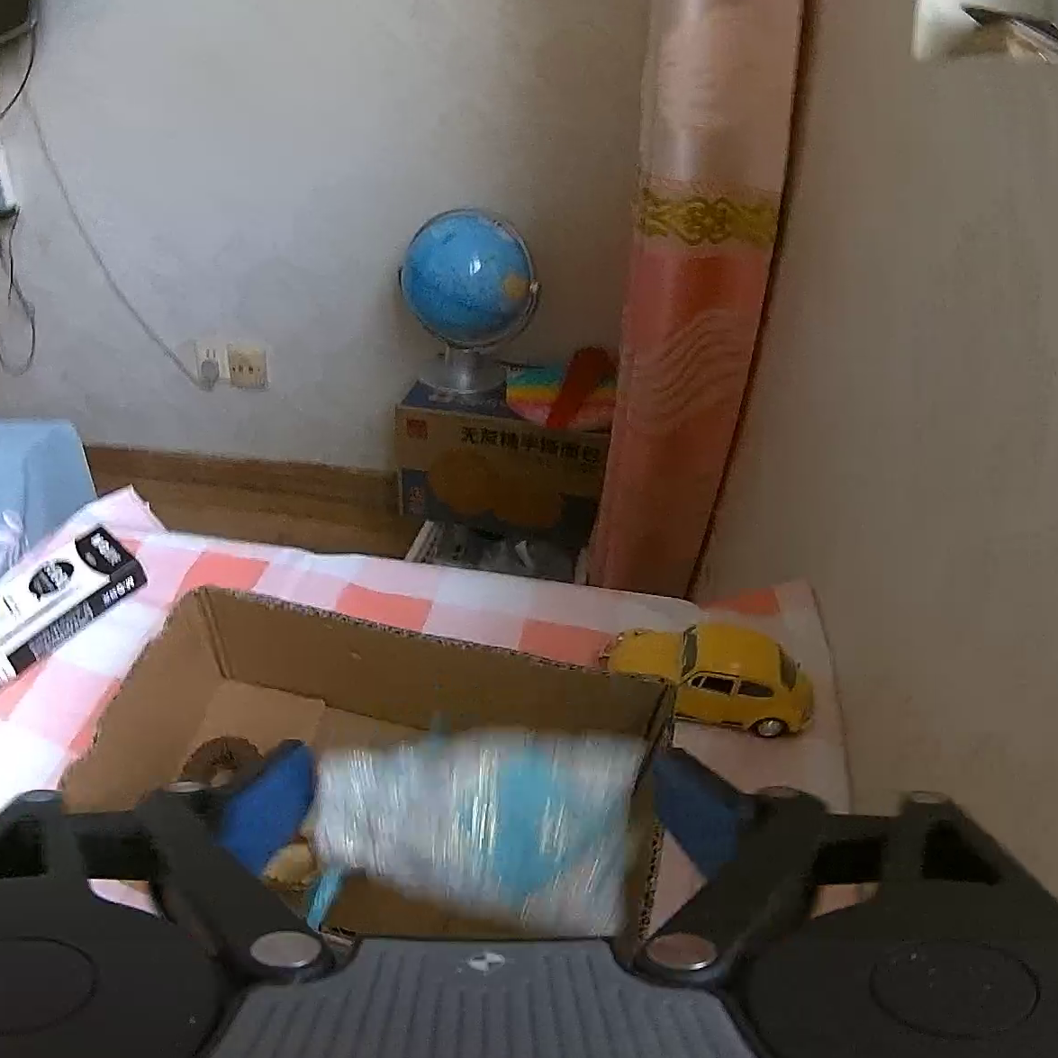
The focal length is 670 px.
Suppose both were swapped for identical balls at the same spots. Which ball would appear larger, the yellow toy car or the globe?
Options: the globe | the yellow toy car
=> the yellow toy car
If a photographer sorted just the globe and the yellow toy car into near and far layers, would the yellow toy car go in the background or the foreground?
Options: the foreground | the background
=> the foreground
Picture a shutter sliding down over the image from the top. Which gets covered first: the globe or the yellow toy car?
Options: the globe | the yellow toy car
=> the globe
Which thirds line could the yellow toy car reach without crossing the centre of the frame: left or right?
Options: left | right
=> right
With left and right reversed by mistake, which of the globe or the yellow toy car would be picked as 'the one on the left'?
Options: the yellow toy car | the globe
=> the yellow toy car
